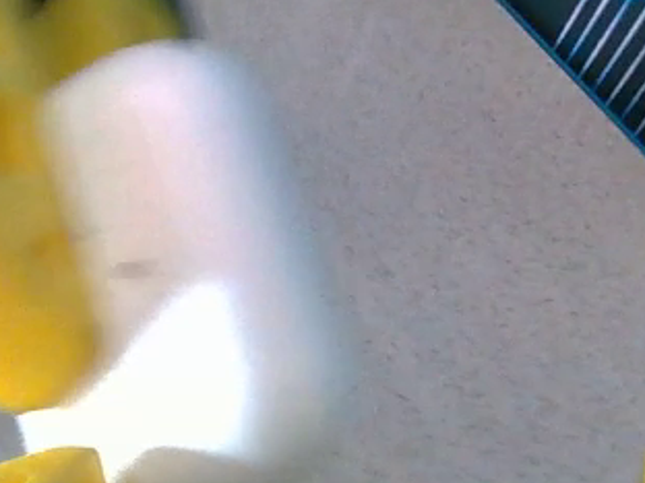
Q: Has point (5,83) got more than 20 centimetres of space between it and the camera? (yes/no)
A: No.
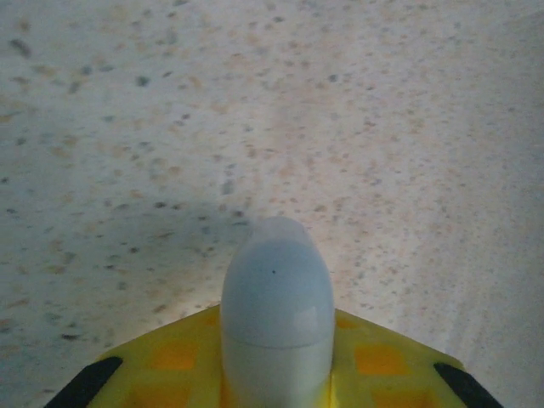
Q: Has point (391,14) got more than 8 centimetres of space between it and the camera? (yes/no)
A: Yes.
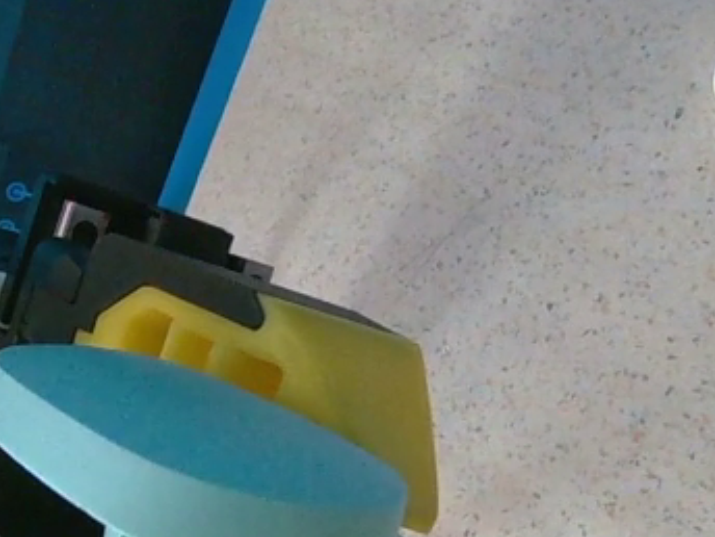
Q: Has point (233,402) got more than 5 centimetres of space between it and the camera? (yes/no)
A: Yes.
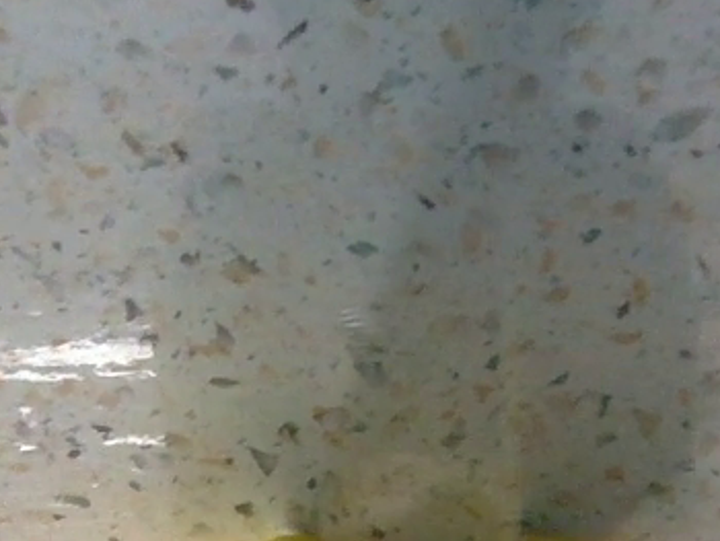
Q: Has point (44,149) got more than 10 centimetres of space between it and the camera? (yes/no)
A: No.
